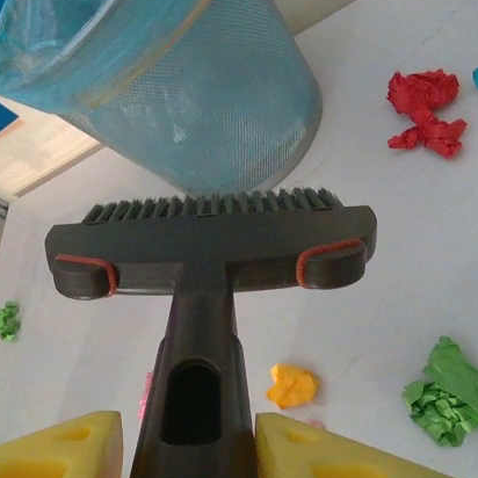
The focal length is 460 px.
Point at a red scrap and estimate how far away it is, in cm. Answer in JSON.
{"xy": [417, 95], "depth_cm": 42.5}
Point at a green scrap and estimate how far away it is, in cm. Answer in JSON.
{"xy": [450, 406], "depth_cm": 32.2}
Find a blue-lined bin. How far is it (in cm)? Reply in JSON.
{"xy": [195, 84], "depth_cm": 38.9}
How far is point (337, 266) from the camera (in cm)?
16.2
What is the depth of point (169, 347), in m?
0.112
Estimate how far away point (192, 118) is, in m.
0.415
